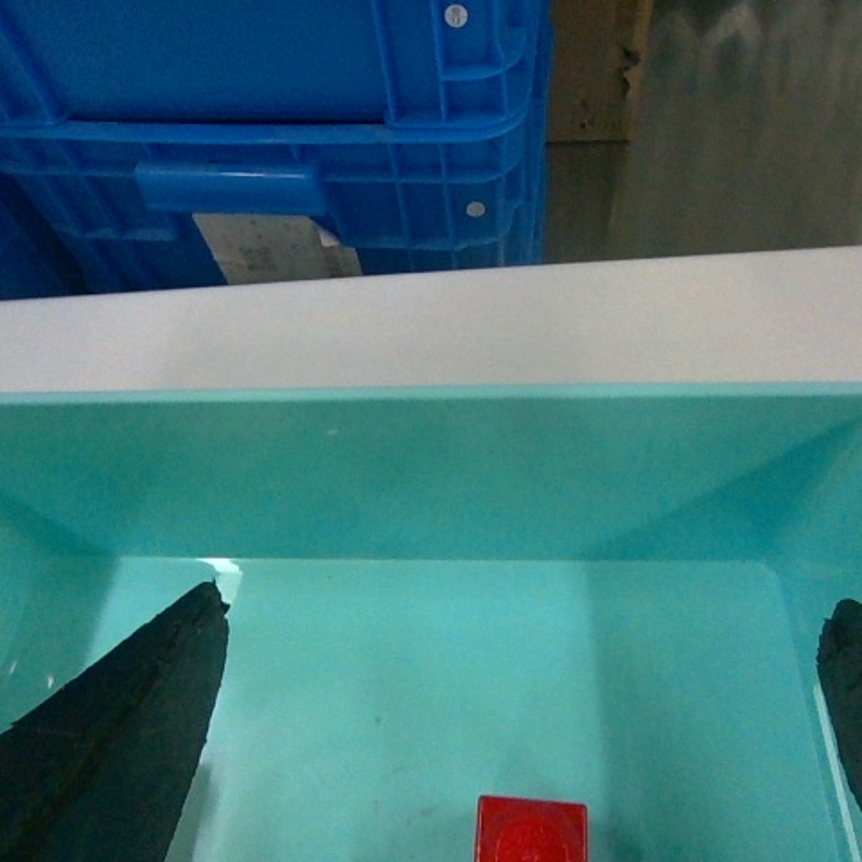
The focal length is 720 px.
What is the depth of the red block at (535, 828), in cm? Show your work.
Real size ≈ 2.8 cm
Edge pixels: (476, 828), (588, 828)
Apparent size = 588 − 476 = 112 px
Distance from the camera = focal length × real size / apparent size = 720 × 2.8 / 112 = 18.0 cm
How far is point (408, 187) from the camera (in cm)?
38.7
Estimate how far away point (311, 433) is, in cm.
21.5
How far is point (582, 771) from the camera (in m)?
0.23
